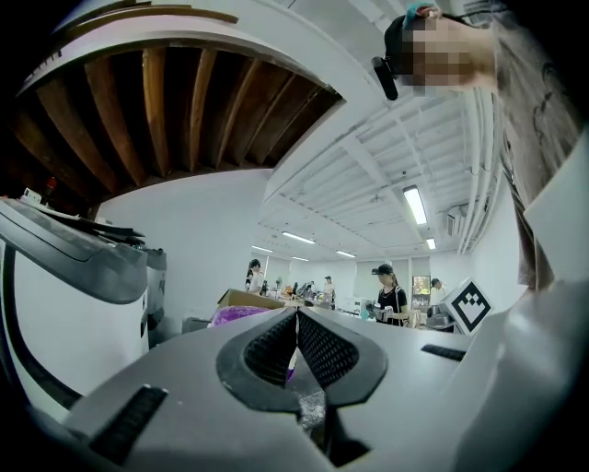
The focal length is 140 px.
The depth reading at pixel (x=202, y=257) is 1.23 metres.
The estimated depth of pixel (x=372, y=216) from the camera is 2.82 metres.
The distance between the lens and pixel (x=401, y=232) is 3.20 metres.
